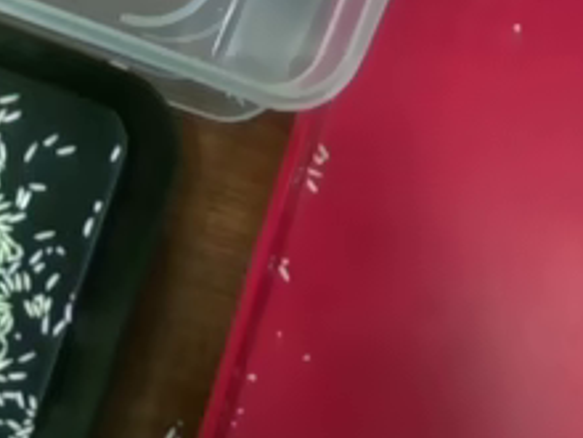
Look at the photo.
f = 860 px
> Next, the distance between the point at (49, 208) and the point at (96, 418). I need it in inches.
Approximately 3.0 in.
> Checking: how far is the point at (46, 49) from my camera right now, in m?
Depth: 0.280 m.
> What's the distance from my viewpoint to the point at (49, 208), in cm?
It's roughly 29.5 cm from the lens.
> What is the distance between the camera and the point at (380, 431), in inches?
It's 13.9 in away.
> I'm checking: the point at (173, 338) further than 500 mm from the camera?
no
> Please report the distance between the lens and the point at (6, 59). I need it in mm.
Roughly 282 mm from the viewpoint.
